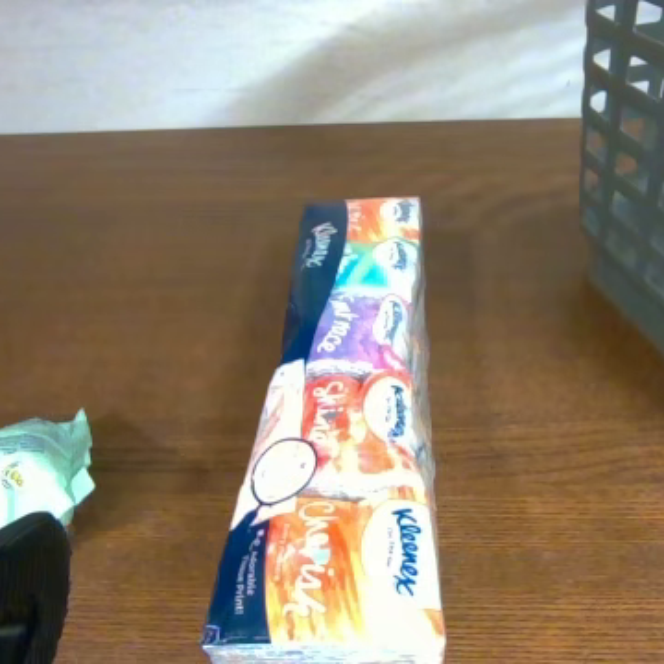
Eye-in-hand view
[request] From the camera's perspective, if the gripper moves sideways to knock the teal packet at x=2, y=476 aside, is the gripper side farthest from the teal packet at x=2, y=476 its left or right?
[reply] right
[request] In the camera's view, shifting the gripper which way, left or right, would widen the sideways gap to the teal packet at x=2, y=476?
[reply] right
